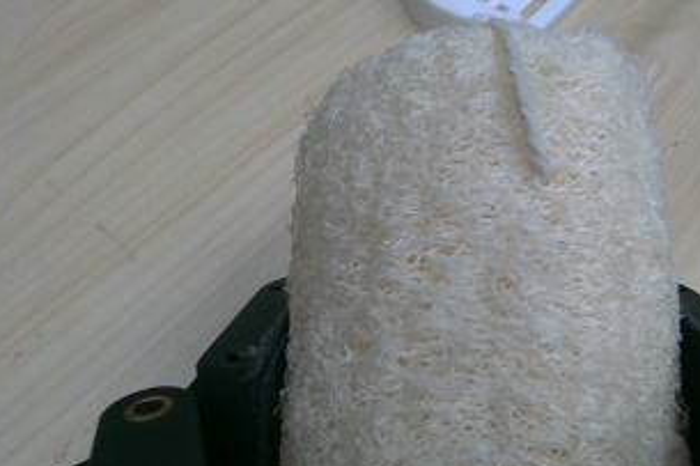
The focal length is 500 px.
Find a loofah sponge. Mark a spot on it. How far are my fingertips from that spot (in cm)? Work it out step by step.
Where the fingertips would meet: at (472, 304), depth ≈ 11.2 cm
Loofah sponge: at (480, 311), depth ≈ 6.4 cm
Ahead = object depth − fingertip depth = 6.4 − 11.2 = -4.8 cm
Right of the fingertips ≈ -0.4 cm
Down from the fingertips ≈ -0.2 cm
Straight-line distance = √(ahead² + right² + down²) = √((-4.8)² + (-0.4)² + (-0.2)²) = 4.8 cm
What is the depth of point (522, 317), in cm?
6.3
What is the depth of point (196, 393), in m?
0.069
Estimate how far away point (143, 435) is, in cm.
6.1
